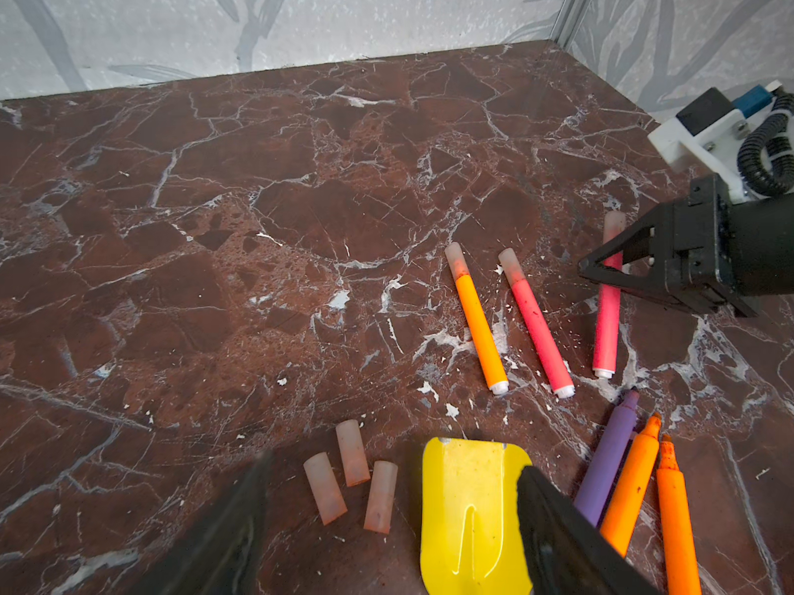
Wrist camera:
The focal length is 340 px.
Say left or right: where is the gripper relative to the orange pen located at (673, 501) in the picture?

left

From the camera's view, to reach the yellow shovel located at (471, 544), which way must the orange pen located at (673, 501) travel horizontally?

left

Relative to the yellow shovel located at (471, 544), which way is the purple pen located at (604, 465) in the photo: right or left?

right

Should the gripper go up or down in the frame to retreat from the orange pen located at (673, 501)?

up

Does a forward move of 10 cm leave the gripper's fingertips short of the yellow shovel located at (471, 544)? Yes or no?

no

